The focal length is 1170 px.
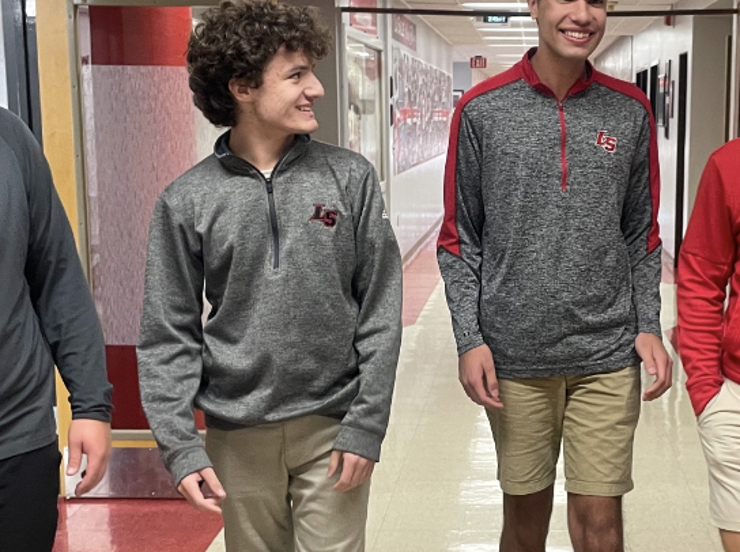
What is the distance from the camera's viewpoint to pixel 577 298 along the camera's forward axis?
7.61 feet

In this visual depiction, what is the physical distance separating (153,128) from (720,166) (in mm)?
3096

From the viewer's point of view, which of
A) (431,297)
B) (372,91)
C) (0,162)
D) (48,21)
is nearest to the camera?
(0,162)

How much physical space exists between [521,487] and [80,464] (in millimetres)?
892

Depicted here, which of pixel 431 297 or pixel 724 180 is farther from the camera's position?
pixel 431 297

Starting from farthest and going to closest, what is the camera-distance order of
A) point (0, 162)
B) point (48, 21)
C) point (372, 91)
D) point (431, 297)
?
point (372, 91) → point (431, 297) → point (48, 21) → point (0, 162)

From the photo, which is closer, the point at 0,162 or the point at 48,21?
the point at 0,162

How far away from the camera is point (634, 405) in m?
2.37

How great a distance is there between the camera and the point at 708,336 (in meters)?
2.23

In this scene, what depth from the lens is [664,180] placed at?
45.6 feet

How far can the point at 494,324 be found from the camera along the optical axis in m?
2.38

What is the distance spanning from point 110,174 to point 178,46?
0.60 metres

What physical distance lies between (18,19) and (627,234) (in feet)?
10.2

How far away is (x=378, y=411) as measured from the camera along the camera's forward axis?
83.5 inches

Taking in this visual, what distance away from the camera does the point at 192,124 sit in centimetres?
500

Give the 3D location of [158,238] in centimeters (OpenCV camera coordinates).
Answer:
(-37, -7, 216)

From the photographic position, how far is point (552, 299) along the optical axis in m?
2.32

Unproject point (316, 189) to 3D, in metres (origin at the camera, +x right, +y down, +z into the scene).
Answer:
(-0.09, -0.15, 2.14)

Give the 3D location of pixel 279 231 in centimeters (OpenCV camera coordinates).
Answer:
(-16, -8, 212)

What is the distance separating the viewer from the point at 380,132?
38.9 feet

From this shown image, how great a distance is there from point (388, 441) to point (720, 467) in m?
3.14

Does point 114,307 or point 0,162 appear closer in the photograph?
point 0,162

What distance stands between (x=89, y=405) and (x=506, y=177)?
89 cm
